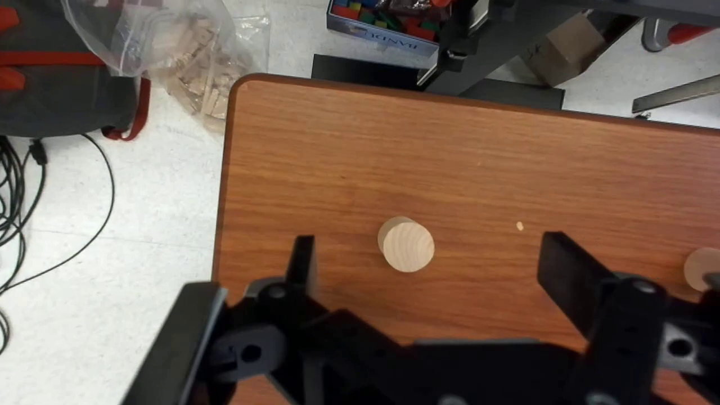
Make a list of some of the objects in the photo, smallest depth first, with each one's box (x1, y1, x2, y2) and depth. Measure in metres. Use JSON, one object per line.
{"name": "wooden cylinder", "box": [378, 217, 435, 272], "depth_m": 0.243}
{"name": "brown cardboard box", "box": [521, 10, 640, 87], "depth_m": 0.874}
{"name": "clear plastic bag", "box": [62, 0, 270, 133], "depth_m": 0.966}
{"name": "box of colorful blocks", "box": [327, 0, 440, 56], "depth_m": 0.968}

